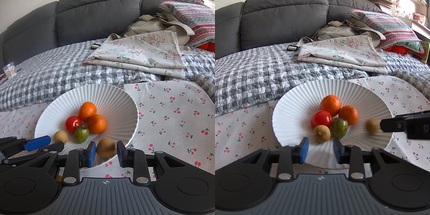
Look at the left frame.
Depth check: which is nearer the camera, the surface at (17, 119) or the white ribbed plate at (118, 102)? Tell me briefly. I'd say the white ribbed plate at (118, 102).
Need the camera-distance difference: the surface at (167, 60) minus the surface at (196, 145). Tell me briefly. The gap is 147 mm.
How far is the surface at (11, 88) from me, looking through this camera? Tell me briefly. Roughly 392 mm from the viewpoint.
